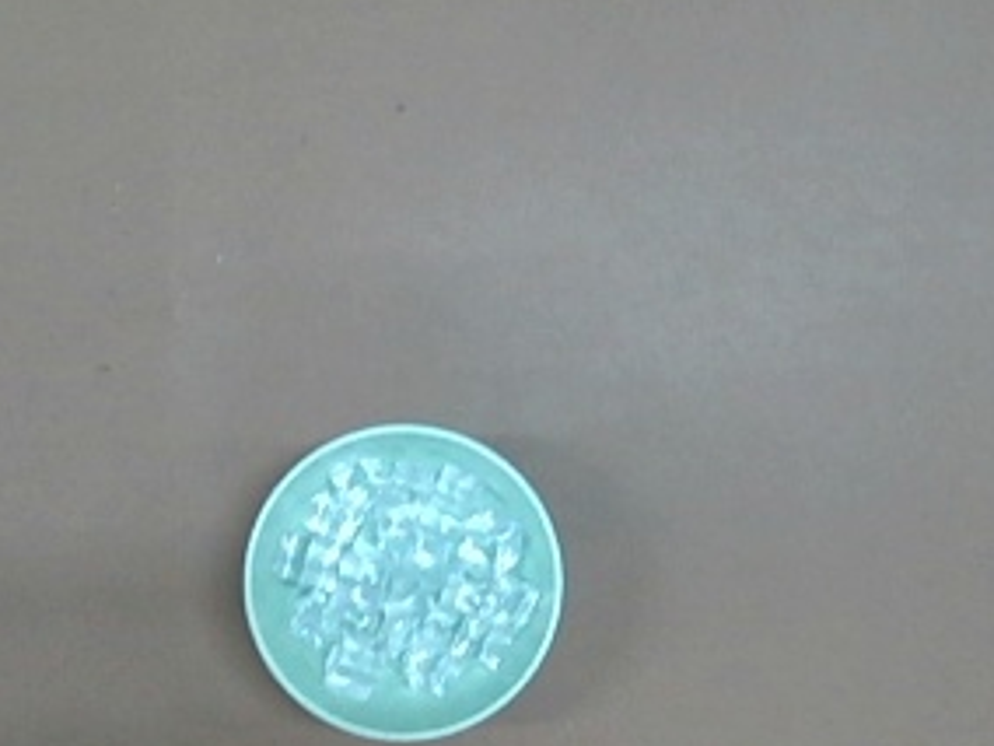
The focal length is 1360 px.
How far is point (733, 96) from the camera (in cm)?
61.2
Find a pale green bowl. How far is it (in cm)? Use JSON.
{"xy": [400, 716], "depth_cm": 59.8}
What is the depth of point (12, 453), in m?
0.614
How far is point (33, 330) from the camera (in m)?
0.610
